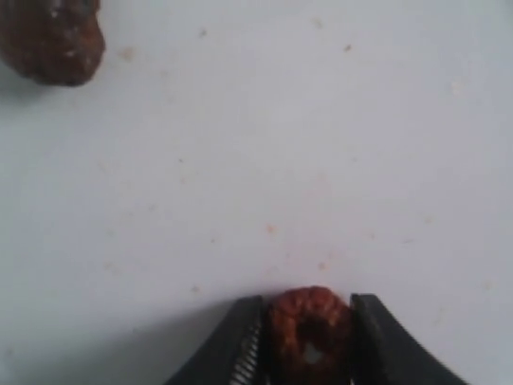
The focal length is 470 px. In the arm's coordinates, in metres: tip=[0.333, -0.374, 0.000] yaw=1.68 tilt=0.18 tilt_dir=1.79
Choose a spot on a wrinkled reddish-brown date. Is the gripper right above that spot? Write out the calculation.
Wrinkled reddish-brown date: at (308, 320)
Where the gripper would land: (306, 330)
Gap right in the image ≈ -0.002 m
Gap up in the image ≈ 0.010 m
Image right, in the arm's axes = (cos(yaw), sin(yaw)) = (cos(1.68), sin(1.68)) = (-0.109, 0.994)
Image up, in the arm's axes = (-sin(yaw), cos(yaw)) = (-0.994, -0.109)
Move = gap right * image right + gap up * image up = -0.002 * (-0.109, 0.994) + 0.010 * (-0.994, -0.109) = (-0.010, -0.003) m
Target = tip + move = (0.333, -0.374) + (-0.010, -0.003) = (0.323, -0.377) m
Distance to move = sqrt((-0.010)^2 + (-0.003)^2) = 0.010 m
Lined up (within 0.02 m)? 0.010 < 0.02, so yes
